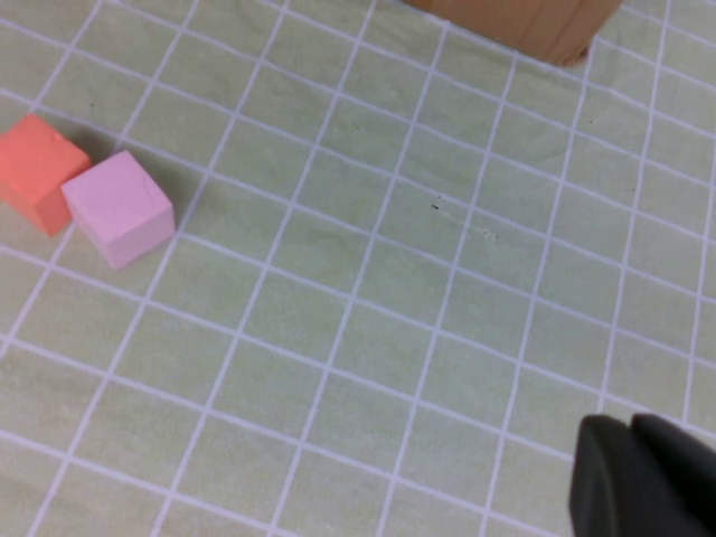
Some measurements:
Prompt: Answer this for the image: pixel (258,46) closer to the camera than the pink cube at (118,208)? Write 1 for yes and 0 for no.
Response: 0

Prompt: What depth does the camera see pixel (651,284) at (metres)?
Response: Roughly 0.409 metres.

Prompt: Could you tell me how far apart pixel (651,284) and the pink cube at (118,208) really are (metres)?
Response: Looks like 0.304 metres.

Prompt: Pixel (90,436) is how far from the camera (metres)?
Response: Pixel (90,436) sits about 0.318 metres away.

